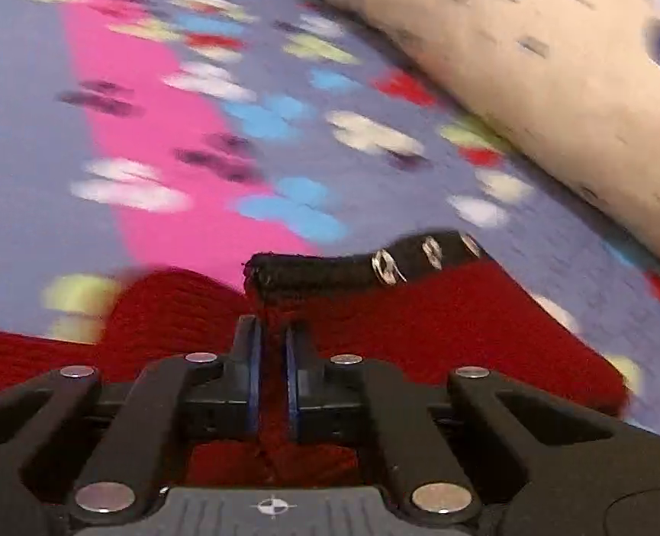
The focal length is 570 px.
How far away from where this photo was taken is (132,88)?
455 mm

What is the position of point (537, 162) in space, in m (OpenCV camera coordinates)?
(0.181, -0.087, 0.469)

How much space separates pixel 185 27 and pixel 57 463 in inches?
24.38

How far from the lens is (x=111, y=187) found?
1.116ft

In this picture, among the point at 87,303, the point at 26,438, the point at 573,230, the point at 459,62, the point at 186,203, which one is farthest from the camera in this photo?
the point at 459,62

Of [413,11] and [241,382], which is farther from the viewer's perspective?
[413,11]

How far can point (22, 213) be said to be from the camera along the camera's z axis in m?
0.303

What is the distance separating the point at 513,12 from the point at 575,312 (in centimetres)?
28.5

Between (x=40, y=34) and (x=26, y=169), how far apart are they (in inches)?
11.20

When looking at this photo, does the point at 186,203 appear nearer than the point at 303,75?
Yes

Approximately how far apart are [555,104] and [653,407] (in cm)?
25.8

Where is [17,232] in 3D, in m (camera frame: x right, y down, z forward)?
(-0.175, -0.016, 0.289)

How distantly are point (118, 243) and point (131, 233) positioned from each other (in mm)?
13

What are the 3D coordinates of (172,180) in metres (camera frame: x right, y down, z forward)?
(-0.102, -0.056, 0.360)

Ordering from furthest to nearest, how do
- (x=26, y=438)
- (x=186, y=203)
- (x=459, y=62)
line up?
(x=459, y=62), (x=186, y=203), (x=26, y=438)

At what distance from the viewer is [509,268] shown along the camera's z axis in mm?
357

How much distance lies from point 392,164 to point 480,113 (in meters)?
0.138

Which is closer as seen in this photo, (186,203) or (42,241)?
(42,241)

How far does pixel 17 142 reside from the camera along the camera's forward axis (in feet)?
1.174

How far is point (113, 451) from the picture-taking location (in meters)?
0.067

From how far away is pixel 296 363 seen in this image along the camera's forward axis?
107 mm

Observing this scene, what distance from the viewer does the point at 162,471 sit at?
6.6cm

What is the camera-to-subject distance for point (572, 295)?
1.131ft
